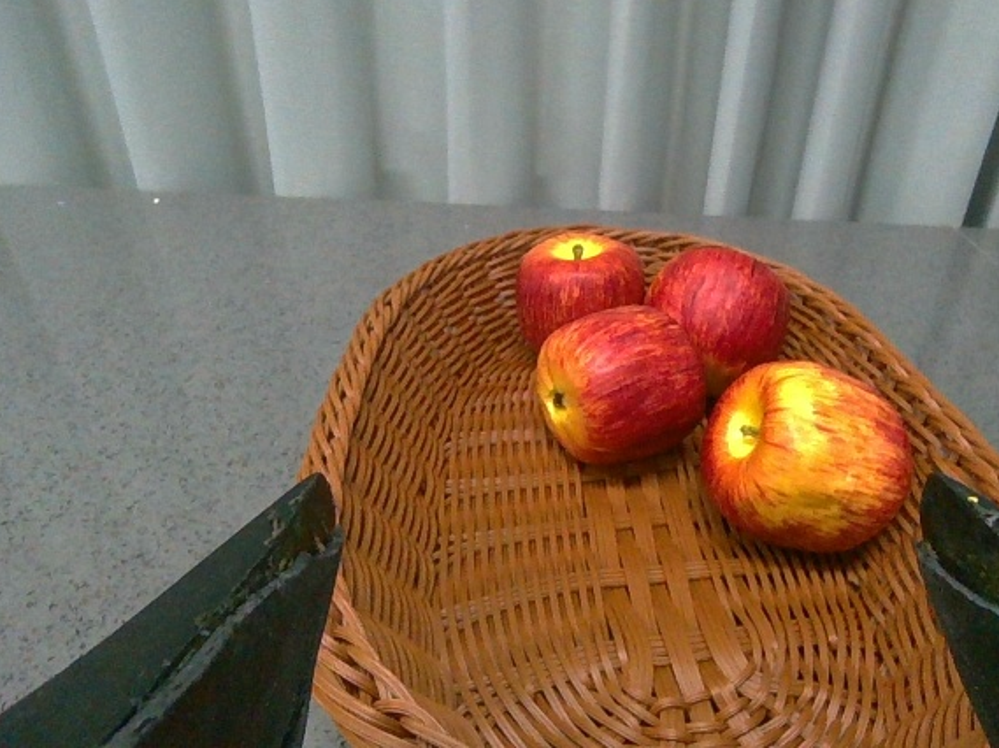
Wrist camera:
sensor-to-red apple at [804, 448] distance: 23.5 cm.
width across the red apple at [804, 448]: 7.2 cm.
